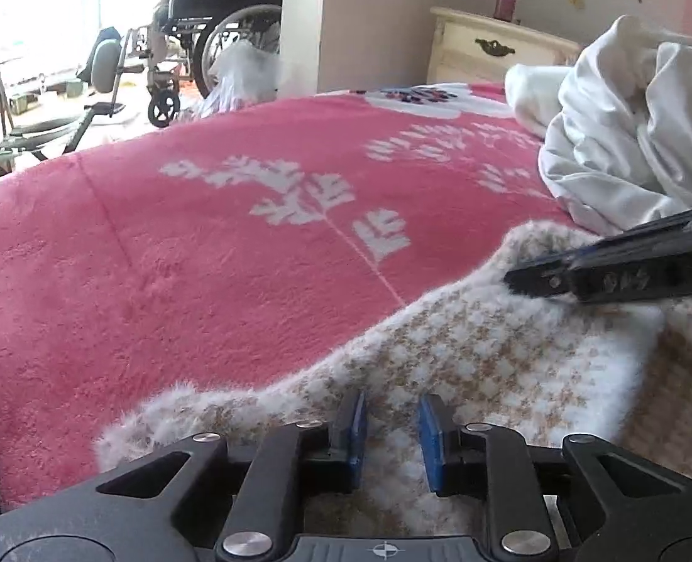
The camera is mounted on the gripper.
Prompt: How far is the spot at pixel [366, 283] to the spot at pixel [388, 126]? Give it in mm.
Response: ~228mm

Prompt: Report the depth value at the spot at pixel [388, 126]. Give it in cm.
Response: ~40.8cm

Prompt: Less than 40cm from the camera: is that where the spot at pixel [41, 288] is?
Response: yes

